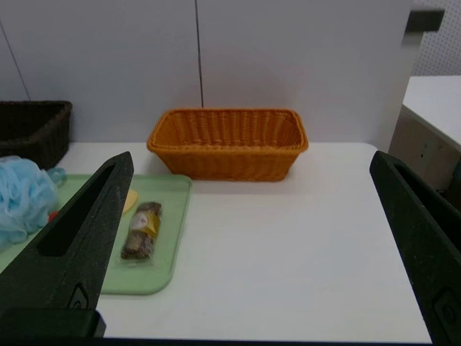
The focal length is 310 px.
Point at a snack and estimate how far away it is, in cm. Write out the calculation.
Pixel: (139, 245)
Endpoints: (129, 227), (157, 236)
Size in pixels = √((157 - 129)² + (236 - 227)²) = 29 px
True size ≈ 4.2 cm
Distance = focal length · true size / size in pixels = 310 · 4.2 / 29 = 44.9 cm
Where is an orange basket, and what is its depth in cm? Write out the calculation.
Pixel: (246, 155)
Endpoints: (147, 144), (308, 145)
Size in pixels = √((308 - 147)² + (145 - 144)²) = 161 px
True size ≈ 28.4 cm
Distance = focal length · true size / size in pixels = 310 · 28.4 / 161 = 54.7 cm
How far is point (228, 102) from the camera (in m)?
0.700
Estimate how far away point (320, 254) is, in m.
0.451
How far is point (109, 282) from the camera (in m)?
0.415
